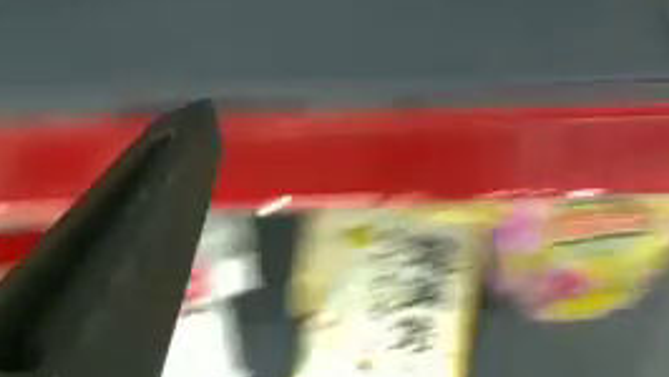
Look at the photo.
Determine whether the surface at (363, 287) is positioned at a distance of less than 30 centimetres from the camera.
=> no
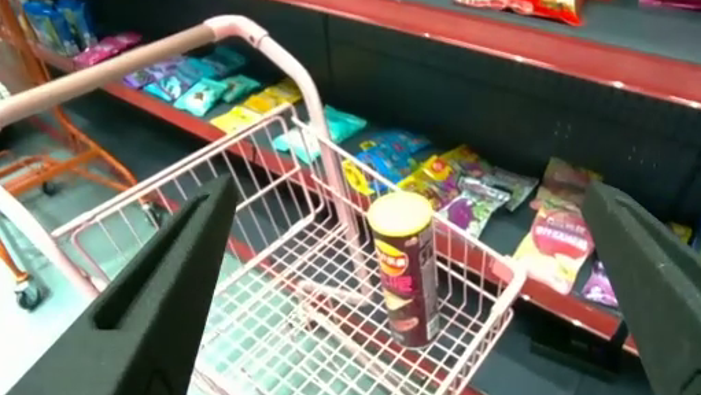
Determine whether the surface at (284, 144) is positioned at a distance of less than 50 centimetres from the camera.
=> no
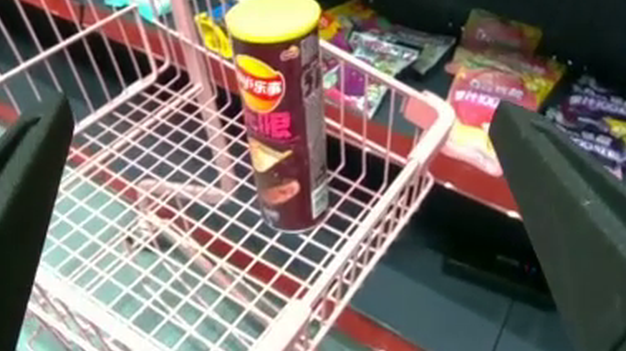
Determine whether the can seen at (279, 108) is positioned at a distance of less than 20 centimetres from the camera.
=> no
